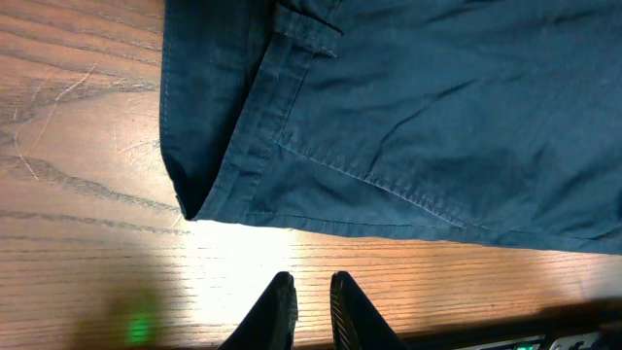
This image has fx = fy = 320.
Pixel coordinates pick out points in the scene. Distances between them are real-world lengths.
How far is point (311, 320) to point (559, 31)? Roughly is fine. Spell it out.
twenty-seven centimetres
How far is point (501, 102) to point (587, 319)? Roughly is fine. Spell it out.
thirty-four centimetres
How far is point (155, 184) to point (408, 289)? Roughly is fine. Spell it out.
twenty-two centimetres
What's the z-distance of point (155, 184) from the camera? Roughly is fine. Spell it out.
eighteen centimetres
